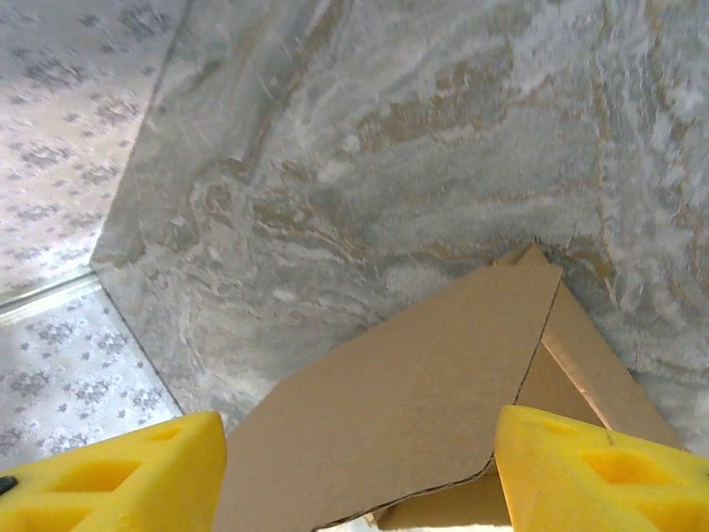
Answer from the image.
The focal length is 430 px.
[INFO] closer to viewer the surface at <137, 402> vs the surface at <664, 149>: surface at <664, 149>
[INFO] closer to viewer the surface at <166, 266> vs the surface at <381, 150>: surface at <381, 150>
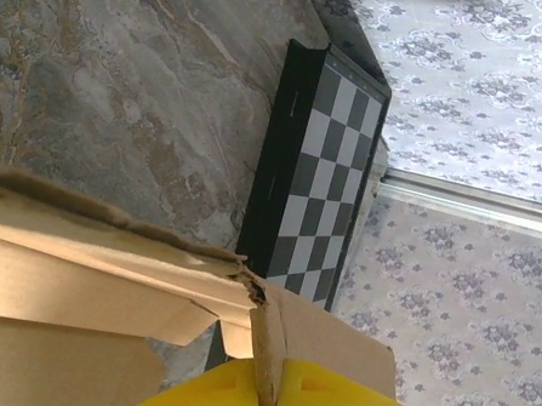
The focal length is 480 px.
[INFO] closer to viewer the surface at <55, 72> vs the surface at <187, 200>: surface at <55, 72>
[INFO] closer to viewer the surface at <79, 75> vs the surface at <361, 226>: surface at <79, 75>
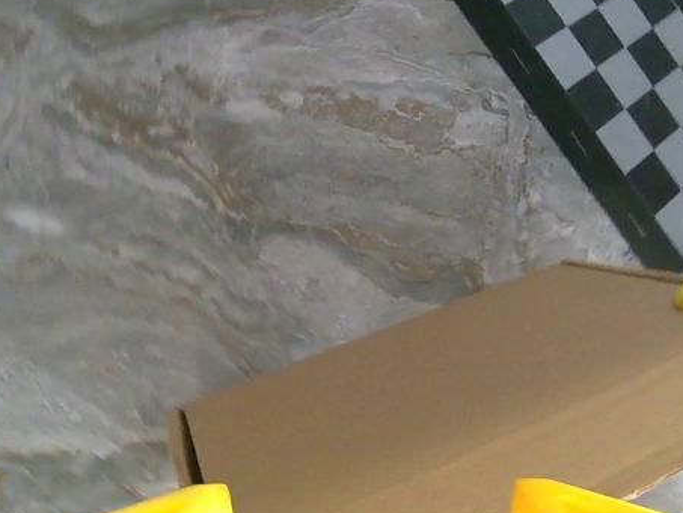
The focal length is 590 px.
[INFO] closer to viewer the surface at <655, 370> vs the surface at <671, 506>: surface at <655, 370>
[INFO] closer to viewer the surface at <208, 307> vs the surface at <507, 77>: surface at <208, 307>
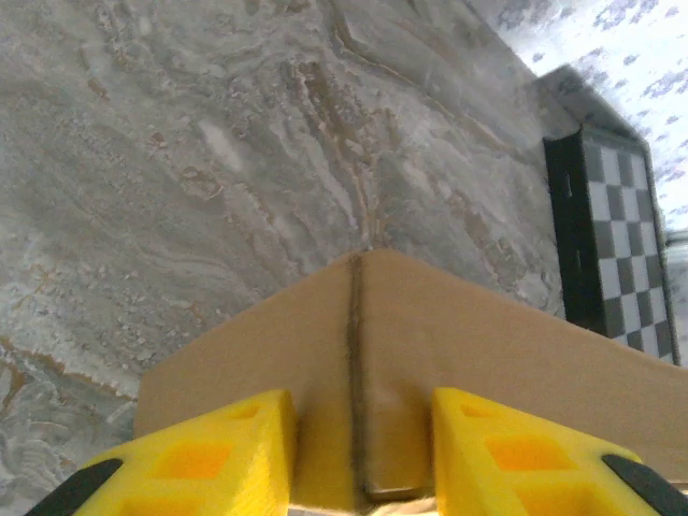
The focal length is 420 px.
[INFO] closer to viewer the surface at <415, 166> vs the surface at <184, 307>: surface at <184, 307>
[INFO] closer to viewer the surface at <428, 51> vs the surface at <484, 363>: surface at <484, 363>
